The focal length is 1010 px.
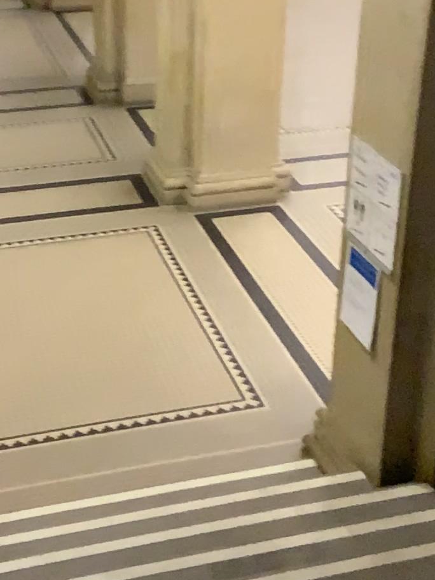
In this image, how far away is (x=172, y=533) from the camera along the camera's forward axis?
4075 mm

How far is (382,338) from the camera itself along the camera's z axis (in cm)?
426

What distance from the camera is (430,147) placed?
3796mm

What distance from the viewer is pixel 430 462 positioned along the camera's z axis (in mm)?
4326

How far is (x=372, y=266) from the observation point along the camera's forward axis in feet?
13.7

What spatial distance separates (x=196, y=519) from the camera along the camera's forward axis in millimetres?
4240
